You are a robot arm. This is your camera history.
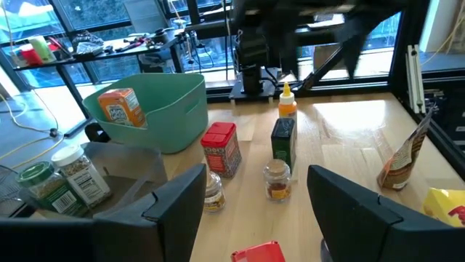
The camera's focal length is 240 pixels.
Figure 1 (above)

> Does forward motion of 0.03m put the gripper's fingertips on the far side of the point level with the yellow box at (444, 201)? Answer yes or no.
no
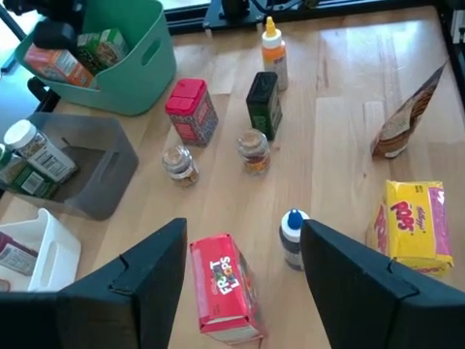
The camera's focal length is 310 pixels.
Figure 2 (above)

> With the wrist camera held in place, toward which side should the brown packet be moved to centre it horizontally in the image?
left
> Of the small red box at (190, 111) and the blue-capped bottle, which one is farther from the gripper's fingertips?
the small red box
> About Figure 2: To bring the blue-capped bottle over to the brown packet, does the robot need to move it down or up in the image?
up
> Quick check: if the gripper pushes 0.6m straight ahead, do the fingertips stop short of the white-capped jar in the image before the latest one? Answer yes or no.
no
